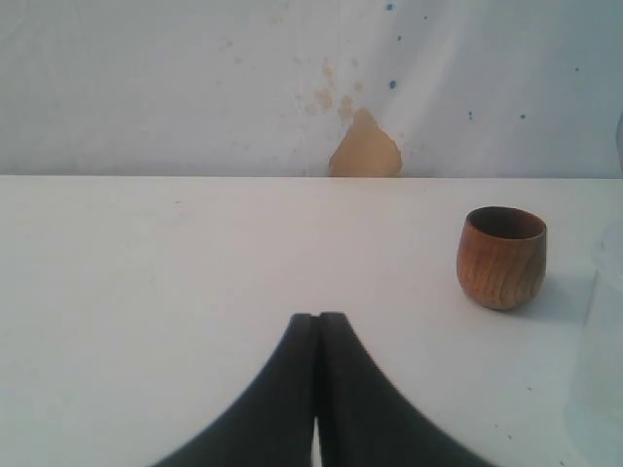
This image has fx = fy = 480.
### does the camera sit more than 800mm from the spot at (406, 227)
no

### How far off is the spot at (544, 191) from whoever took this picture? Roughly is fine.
around 593mm

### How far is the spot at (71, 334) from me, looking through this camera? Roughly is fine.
around 370mm

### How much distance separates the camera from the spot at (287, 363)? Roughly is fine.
around 90mm

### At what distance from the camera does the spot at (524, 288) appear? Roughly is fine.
around 357mm

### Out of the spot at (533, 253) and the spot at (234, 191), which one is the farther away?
the spot at (234, 191)

